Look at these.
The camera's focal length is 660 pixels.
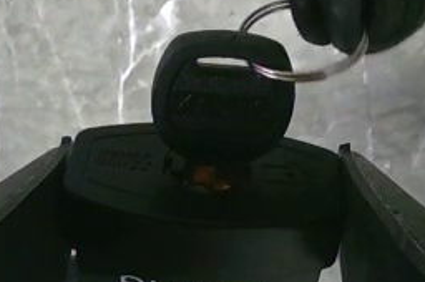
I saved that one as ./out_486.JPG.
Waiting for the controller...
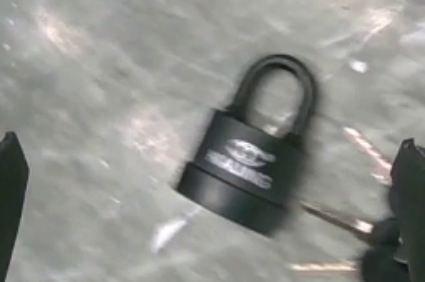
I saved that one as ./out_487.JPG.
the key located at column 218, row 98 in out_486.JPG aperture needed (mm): 28
